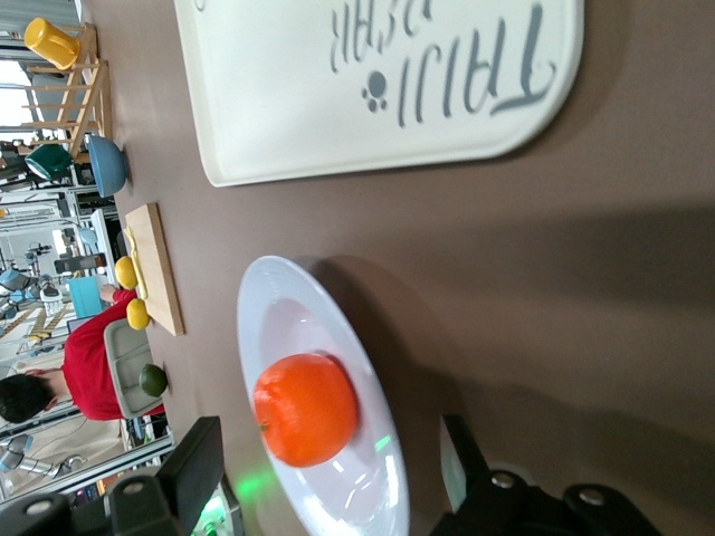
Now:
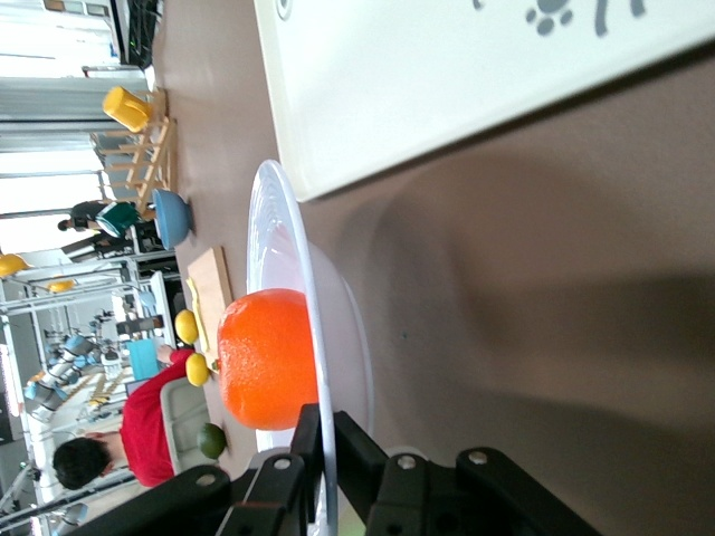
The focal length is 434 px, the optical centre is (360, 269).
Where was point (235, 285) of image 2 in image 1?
[169, 242]
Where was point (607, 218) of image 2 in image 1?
[406, 256]
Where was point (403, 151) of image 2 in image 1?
[290, 167]
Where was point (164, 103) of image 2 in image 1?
[94, 41]
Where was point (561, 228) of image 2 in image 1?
[383, 256]
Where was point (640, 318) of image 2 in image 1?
[422, 329]
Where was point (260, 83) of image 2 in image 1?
[184, 60]
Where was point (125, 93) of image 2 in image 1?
[49, 26]
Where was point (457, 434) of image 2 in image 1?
hidden
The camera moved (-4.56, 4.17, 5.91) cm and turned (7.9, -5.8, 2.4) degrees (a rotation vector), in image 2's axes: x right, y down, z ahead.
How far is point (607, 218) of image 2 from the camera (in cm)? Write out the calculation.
Same point in image 1: (406, 256)
Lens distortion: small
With the camera's turn undone = (406, 256) rotated by (-7.9, 5.8, -2.4) degrees = (452, 313)
Parallax in x = 452 - 607 = -155 px
Pixels from centre = 452 - 360 = 92 px
Depth = (focal length · move right - pixels from centre · move ahead) / parallax = (434 · (-4.56) - 92 · 5.91) / (-155) = (-1979.04 - 543.72) / (-155) = -2522.76 / (-155) = 16.3 cm
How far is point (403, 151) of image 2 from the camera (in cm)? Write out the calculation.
Same point in image 1: (290, 167)
Lens distortion: small
With the camera's turn undone = (290, 167) rotated by (-7.9, 5.8, -2.4) degrees = (333, 231)
Parallax in y = 231 - 151 = 80 px
Pixels from centre = 231 - 269 = -38 px
Depth = (focal length · move down - pixels from centre · move ahead) / parallax = (434 · 4.17 - (-38) · 5.91) / 80 = (1809.78 - (-224.58)) / 80 = 2034.36 / 80 = 25.4 cm
